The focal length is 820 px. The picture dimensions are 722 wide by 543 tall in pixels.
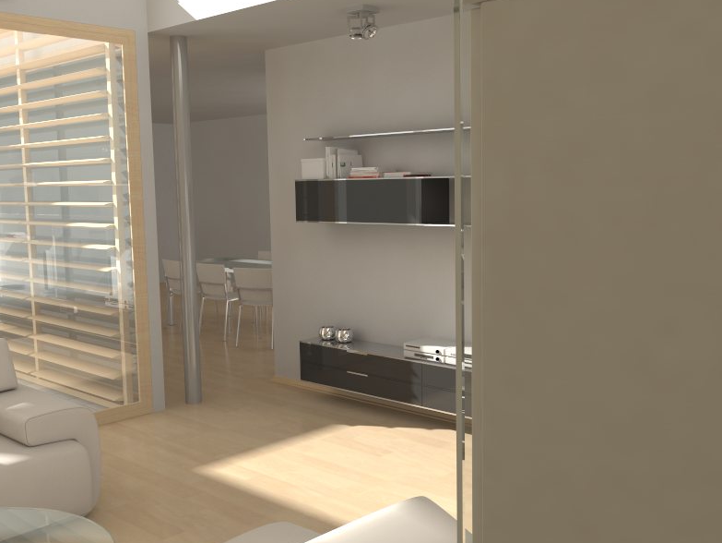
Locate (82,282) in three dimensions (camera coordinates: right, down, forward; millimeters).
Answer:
(-1867, 71, 5520)

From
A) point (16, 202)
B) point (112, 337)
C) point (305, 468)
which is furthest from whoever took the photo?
point (112, 337)

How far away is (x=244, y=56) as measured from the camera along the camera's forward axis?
22.6 ft

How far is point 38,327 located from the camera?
5.32 m

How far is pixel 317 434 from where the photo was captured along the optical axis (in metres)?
5.35

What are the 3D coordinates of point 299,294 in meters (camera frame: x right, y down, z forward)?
(-0.49, 0.18, 6.56)

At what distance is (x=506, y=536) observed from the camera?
39cm

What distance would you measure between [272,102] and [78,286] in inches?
85.1

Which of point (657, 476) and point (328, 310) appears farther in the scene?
point (328, 310)

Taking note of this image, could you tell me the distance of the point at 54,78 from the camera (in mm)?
5301

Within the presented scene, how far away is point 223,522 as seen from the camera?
3988 mm

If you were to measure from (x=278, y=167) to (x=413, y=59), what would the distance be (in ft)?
5.22

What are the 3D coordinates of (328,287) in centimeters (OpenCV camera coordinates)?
(-25, 12, 632)

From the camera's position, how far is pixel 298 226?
256 inches

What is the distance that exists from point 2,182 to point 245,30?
191 centimetres

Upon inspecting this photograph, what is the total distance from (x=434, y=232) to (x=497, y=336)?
5199mm

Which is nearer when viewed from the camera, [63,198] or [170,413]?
[63,198]

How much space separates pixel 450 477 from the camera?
451 centimetres

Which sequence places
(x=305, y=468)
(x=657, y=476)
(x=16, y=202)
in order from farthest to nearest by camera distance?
(x=16, y=202)
(x=305, y=468)
(x=657, y=476)

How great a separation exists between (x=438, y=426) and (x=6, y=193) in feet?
10.3

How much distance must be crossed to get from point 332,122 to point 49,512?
371 centimetres

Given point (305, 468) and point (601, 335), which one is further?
point (305, 468)

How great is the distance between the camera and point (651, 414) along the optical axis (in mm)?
332
